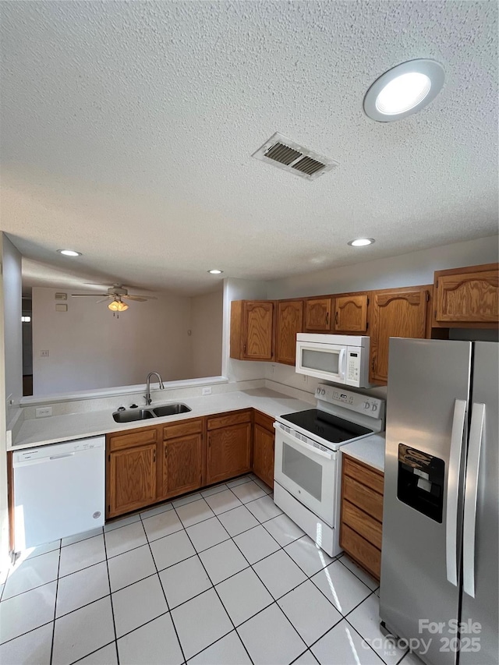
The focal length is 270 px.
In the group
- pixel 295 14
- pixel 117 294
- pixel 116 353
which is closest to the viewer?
pixel 295 14

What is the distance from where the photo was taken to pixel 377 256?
230 cm

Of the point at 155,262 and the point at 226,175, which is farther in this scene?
the point at 155,262

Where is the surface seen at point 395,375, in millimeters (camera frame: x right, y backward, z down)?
(824, -1499, 242)

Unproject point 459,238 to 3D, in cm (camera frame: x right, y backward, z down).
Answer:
(142, -180, -64)

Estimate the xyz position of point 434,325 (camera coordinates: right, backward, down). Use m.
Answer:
(1.19, -1.71, -0.05)

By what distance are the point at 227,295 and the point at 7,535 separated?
2891 mm

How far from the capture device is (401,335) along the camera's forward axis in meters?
1.91

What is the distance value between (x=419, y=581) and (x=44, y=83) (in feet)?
8.14

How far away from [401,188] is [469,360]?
2.75 ft

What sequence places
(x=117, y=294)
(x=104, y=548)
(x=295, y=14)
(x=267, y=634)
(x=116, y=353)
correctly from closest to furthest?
(x=295, y=14)
(x=267, y=634)
(x=104, y=548)
(x=117, y=294)
(x=116, y=353)

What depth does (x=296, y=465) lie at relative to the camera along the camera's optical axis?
2287 millimetres

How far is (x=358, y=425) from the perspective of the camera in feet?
7.78

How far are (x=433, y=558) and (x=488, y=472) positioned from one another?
58cm

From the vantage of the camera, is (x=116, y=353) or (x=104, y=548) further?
(x=116, y=353)

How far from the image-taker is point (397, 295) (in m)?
1.95

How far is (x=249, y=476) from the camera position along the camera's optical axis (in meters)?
3.01

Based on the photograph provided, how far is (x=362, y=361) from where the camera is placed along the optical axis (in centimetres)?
207

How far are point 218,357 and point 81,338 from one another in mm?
2635

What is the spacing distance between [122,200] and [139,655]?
2.34m

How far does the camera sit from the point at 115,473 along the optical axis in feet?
7.36

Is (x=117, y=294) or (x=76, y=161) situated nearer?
(x=76, y=161)

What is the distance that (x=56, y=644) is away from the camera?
1419 millimetres
